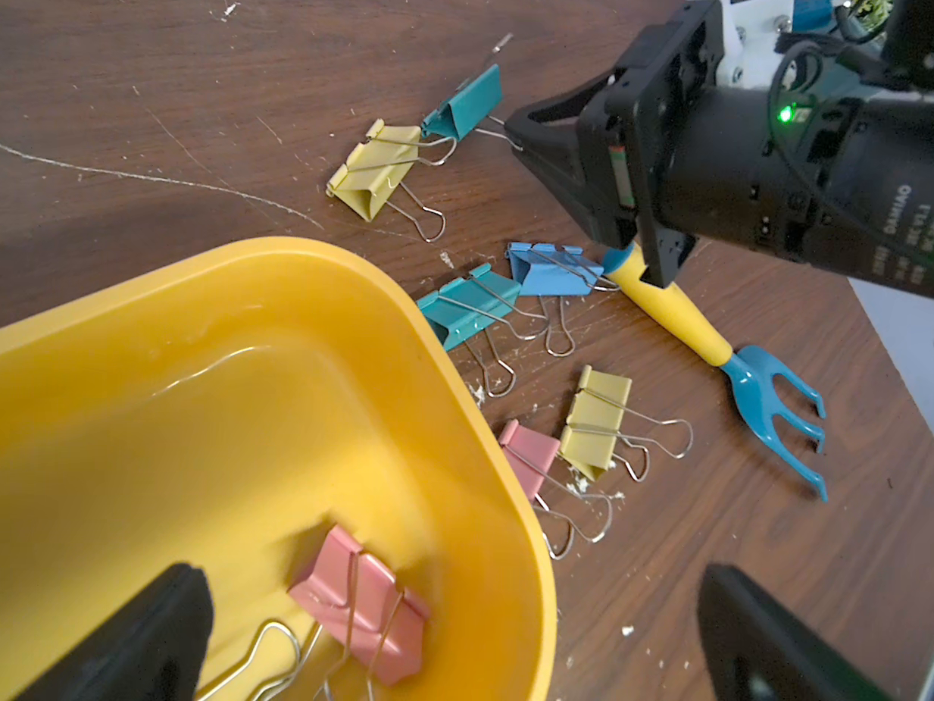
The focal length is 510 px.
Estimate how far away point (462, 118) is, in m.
0.296
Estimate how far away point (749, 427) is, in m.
0.335
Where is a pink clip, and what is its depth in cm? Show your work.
Pixel: (356, 603)
Edges: (315, 560), (422, 661)
Apparent size = √((422 - 315)² + (661 - 560)²) = 147 px
Actual size ≈ 5.3 cm
Distance = focal length × actual size / apparent size = 510 × 5.3 / 147 = 18.4 cm
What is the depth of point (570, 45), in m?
0.382
